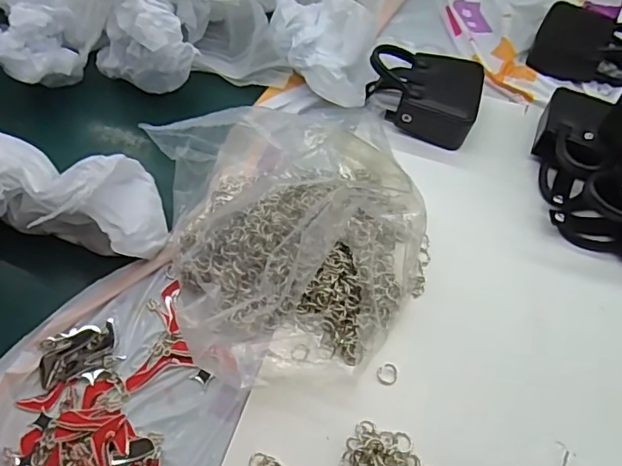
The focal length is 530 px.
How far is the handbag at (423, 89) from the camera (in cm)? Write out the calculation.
Opposite edges: (365, 86), (478, 108)
True size ≈ 10.0 cm
Size in the image = √((478 − 365)² + (108 − 86)²) = 115 px
Depth = focal length × true size / size in the image = 530 × 10.0 / 115 = 46.1 cm
